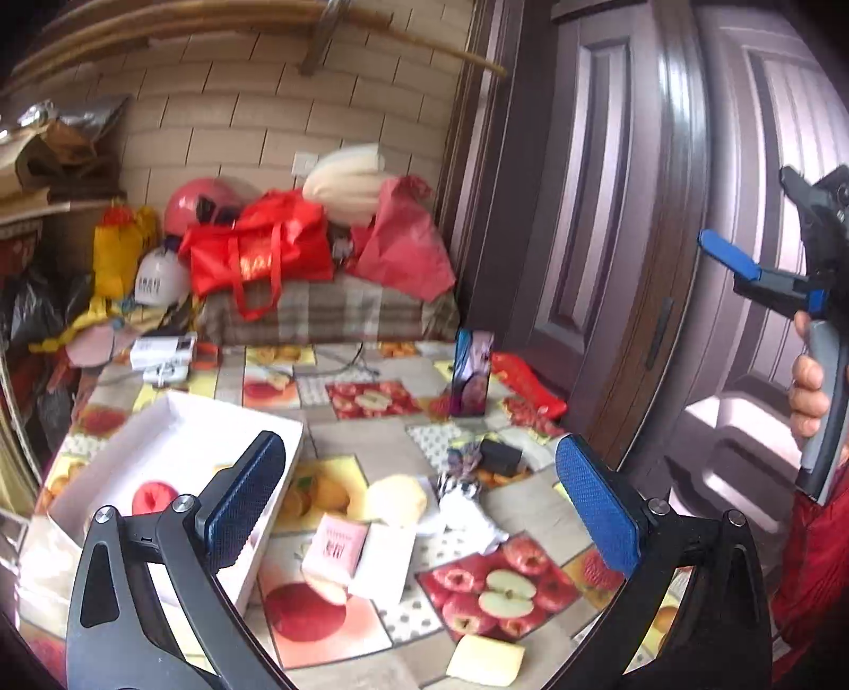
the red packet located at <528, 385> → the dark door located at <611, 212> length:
57 cm.
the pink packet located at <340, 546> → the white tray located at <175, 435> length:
31 cm.
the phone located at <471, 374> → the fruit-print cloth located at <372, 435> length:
21 cm.
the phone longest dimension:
16 cm.
